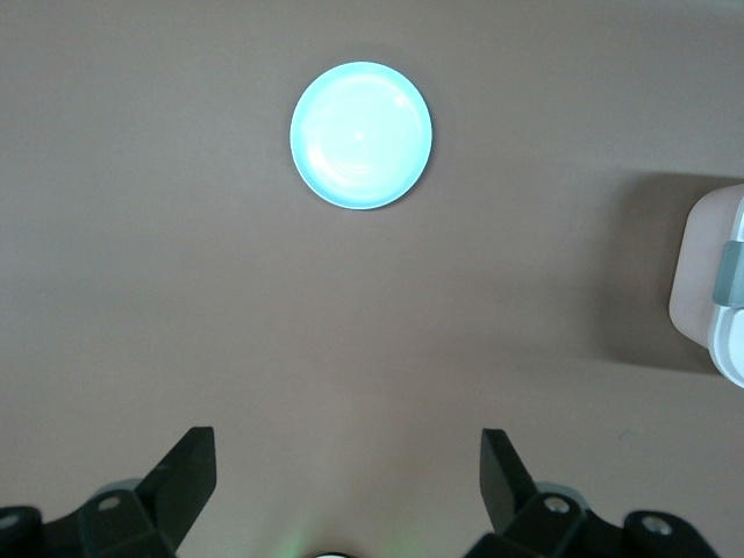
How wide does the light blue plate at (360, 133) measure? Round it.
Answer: 19 cm
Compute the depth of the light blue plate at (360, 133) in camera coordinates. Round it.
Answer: 59 cm
